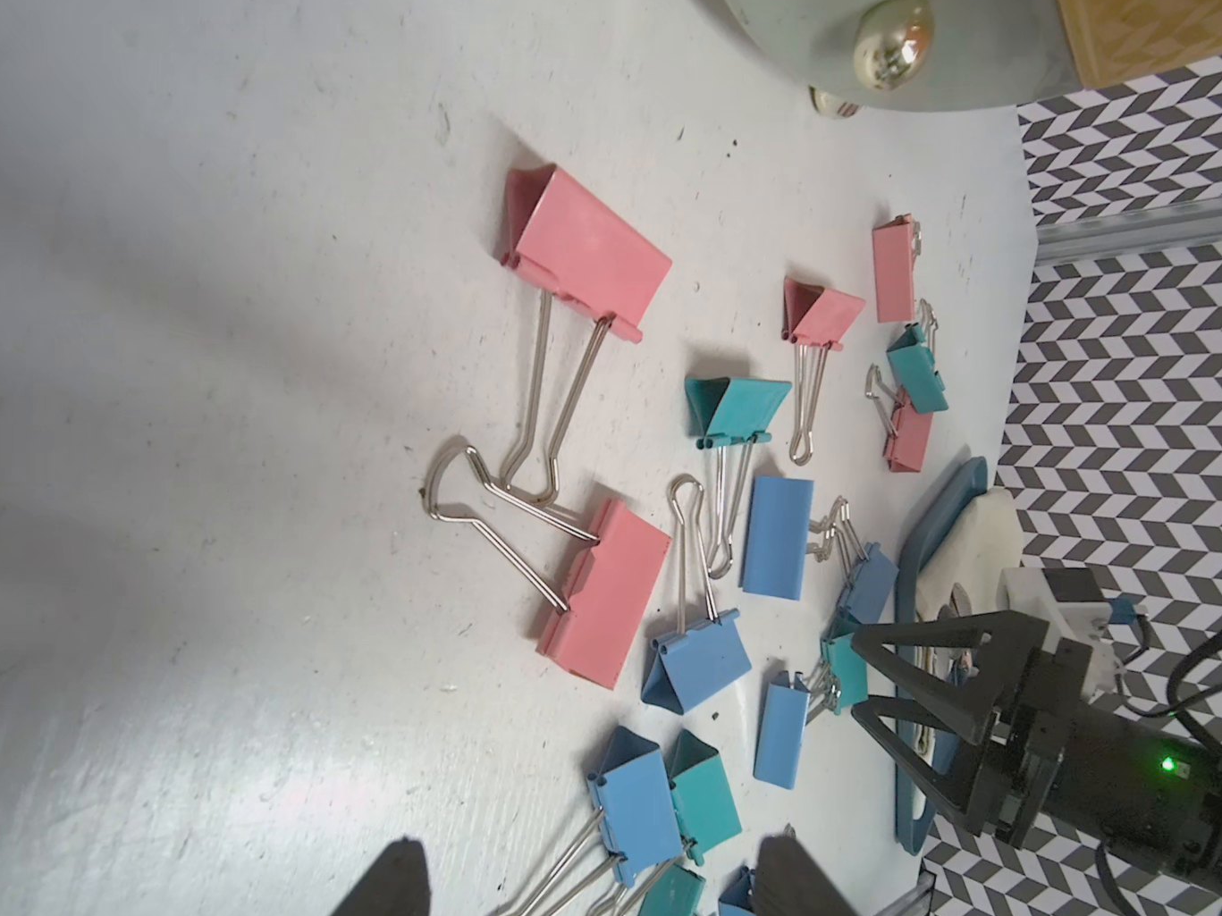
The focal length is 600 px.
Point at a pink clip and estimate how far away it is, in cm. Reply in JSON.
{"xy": [580, 253], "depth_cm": 16.6}
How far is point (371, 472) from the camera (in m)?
0.14
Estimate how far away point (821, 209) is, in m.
0.30
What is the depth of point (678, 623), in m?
0.24
